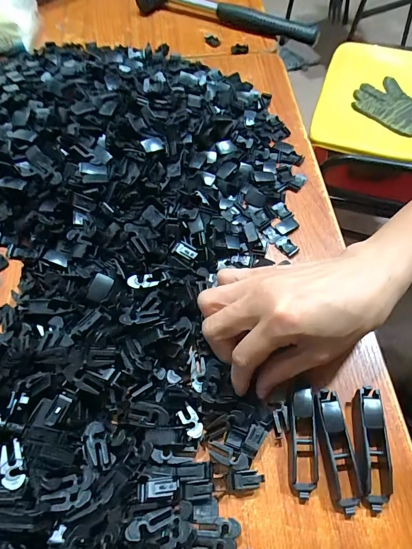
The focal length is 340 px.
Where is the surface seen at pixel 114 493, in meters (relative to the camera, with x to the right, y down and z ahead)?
(-0.052, 0.128, 0.184)

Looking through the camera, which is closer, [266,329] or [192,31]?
[266,329]

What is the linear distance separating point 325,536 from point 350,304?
0.14 m

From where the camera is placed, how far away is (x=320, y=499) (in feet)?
0.61

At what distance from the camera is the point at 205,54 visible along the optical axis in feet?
1.49

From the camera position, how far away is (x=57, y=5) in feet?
1.74

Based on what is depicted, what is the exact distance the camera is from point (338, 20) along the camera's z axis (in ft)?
4.90

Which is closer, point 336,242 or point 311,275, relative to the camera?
point 311,275

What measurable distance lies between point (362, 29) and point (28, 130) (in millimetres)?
1739

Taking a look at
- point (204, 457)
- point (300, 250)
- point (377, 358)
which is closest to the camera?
point (204, 457)

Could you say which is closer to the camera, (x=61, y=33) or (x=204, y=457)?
(x=204, y=457)

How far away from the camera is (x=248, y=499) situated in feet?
0.63

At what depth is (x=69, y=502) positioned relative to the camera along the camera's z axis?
0.589 ft

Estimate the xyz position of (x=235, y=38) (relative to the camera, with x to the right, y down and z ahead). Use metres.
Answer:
(0.041, -0.278, 0.462)

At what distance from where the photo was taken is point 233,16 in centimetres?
47.1

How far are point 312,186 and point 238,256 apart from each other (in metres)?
0.11

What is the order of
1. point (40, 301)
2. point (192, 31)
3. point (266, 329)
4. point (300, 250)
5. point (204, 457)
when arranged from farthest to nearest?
point (192, 31) > point (300, 250) > point (40, 301) > point (204, 457) > point (266, 329)

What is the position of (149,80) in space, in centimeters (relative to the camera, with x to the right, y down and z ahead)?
(-5.0, -18.1, 37.2)

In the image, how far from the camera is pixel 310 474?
19.5 centimetres

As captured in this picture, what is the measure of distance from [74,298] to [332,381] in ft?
0.63

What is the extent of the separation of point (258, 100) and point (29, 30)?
0.29 m

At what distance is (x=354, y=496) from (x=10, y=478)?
8.03 inches

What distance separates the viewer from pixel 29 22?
0.47m
